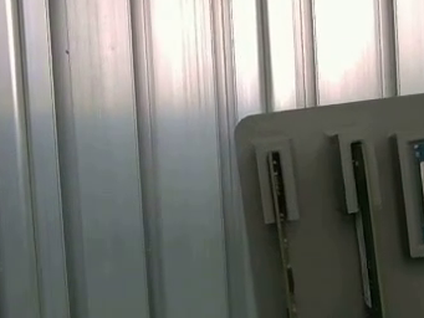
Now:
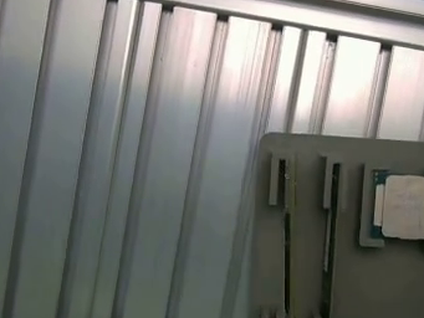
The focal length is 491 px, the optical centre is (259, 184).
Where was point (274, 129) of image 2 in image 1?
[249, 112]
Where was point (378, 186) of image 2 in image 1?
[423, 165]
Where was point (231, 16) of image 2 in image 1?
out of view
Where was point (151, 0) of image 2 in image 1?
out of view
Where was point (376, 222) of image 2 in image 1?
out of view
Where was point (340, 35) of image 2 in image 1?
out of view
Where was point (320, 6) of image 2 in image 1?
out of view
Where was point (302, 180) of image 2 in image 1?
[305, 179]
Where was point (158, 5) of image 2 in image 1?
out of view
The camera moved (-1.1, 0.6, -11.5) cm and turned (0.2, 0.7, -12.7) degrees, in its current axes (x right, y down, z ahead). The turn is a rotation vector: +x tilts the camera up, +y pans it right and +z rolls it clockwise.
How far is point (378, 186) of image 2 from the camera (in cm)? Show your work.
Same point in image 1: (423, 165)
Lens distortion: small
Without the rotation = (423, 165) rotated by (-0.2, -0.7, 12.7) degrees = (416, 202)
Disparity in x = 416 - 378 = 38 px
Pixels from centre = 416 - 259 = 157 px
Depth = (focal length · move right - pixels from centre · move ahead) / disparity = (491 · (-1.1) - 157 · (-11.5)) / 38 = (-540.1 - (-1805.5)) / 38 = 1265.4 / 38 = 33.3 cm
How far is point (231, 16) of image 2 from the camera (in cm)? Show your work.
Same point in image 1: out of view, so can't triangulate
Estimated depth ≈ 35.2 cm
